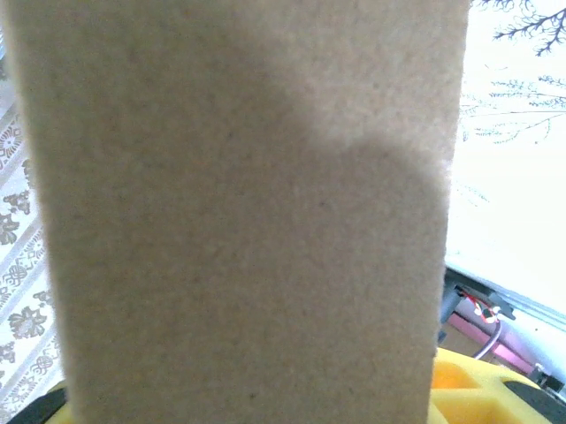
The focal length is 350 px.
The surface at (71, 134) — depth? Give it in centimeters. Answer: ~4.6 centimeters
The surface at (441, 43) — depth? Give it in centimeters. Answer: ~5.4 centimeters
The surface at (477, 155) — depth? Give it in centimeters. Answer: ~16.5 centimeters
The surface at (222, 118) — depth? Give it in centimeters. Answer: ~5.0 centimeters
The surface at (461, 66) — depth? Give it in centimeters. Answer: ~5.6 centimeters
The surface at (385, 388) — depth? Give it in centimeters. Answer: ~5.9 centimeters
